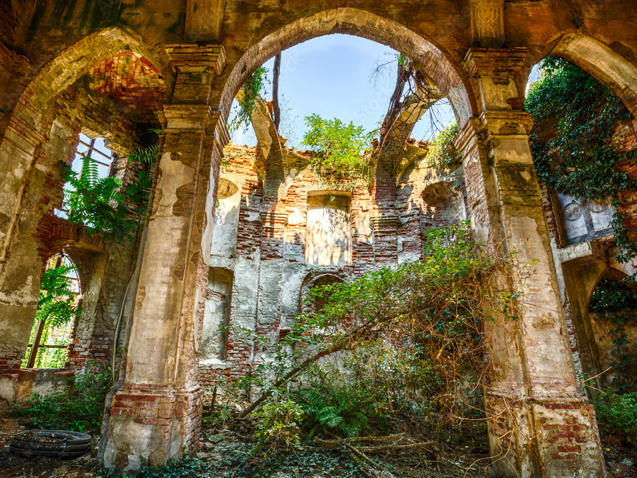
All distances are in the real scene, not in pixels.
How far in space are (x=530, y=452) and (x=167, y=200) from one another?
4985mm

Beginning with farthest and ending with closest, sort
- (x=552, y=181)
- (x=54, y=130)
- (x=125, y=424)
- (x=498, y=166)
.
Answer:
(x=552, y=181)
(x=54, y=130)
(x=498, y=166)
(x=125, y=424)

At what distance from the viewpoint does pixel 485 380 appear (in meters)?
4.72

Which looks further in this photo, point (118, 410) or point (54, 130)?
point (54, 130)

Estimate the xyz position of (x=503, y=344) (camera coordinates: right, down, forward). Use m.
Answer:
(2.19, 1.26, 4.49)

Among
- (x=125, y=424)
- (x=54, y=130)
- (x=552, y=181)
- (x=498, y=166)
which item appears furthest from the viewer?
(x=552, y=181)

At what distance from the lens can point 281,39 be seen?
5.81 metres

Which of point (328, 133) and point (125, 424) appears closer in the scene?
point (125, 424)

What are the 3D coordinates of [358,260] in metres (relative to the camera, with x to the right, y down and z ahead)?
(1.06, 0.57, 10.09)

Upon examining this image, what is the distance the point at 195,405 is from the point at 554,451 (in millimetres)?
3936

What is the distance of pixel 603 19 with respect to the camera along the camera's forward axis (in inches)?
237

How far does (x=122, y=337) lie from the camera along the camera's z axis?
752 centimetres

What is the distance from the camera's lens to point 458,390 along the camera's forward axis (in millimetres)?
4727

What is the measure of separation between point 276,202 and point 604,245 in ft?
24.7

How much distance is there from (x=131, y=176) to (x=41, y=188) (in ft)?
6.87

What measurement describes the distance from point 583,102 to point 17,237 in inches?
453

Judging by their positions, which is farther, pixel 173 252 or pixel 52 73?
pixel 52 73

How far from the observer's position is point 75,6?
18.6ft

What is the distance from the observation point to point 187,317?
14.1ft

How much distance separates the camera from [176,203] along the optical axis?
4573 mm

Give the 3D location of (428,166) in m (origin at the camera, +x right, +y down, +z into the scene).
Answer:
(3.07, -2.02, 10.51)

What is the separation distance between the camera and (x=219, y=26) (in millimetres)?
5404

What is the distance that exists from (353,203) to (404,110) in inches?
110
